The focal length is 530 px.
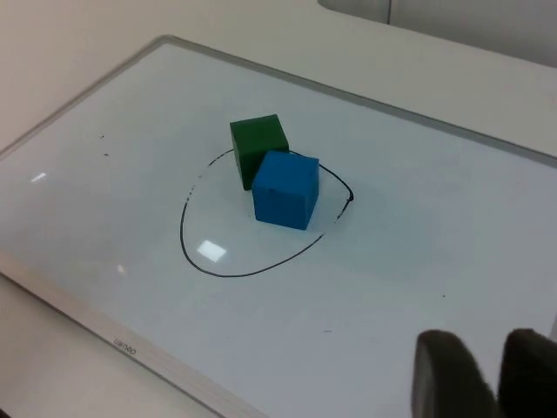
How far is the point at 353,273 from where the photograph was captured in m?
0.46

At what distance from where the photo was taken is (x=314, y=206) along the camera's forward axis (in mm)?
514

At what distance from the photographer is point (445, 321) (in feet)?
1.39

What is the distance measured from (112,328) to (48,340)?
0.05m

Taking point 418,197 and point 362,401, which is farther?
point 418,197

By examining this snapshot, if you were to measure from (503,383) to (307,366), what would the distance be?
0.975 feet

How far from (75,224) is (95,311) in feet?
0.36

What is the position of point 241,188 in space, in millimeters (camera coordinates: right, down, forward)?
(-37, -36, 539)

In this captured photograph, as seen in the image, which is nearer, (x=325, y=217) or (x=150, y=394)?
(x=150, y=394)

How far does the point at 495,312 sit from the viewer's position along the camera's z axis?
42.8 cm

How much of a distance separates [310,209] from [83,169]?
0.26m

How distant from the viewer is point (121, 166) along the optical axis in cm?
57.5

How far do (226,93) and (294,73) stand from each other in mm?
90

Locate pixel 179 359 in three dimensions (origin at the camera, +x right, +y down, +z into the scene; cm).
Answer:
(-7.7, 10.6, 41.9)

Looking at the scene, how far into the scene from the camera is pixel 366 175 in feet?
1.76

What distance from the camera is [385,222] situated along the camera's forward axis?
495mm

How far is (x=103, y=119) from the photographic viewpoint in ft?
2.07

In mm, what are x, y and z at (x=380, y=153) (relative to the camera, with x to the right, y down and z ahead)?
(108, -74, 557)

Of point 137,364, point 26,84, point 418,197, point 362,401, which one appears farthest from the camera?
point 26,84

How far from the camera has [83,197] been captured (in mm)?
549

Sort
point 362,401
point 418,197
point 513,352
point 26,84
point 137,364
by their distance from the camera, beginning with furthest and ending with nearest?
point 26,84 → point 418,197 → point 137,364 → point 362,401 → point 513,352

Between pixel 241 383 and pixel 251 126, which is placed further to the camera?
pixel 251 126

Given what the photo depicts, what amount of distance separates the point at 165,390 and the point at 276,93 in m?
0.38
